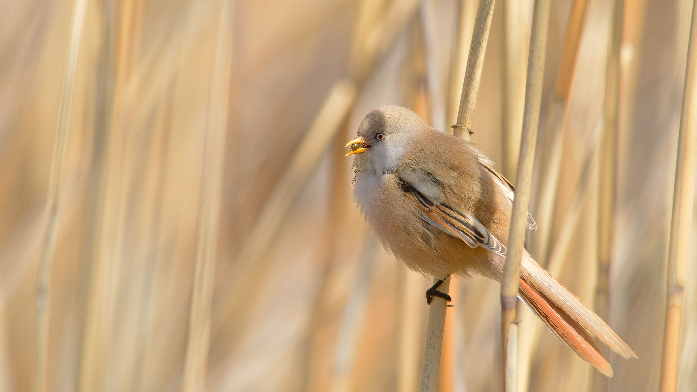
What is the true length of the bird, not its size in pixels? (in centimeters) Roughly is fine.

Around 14 cm

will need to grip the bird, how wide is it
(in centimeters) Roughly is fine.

Around 5 cm

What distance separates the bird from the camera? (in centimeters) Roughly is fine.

Around 26 cm

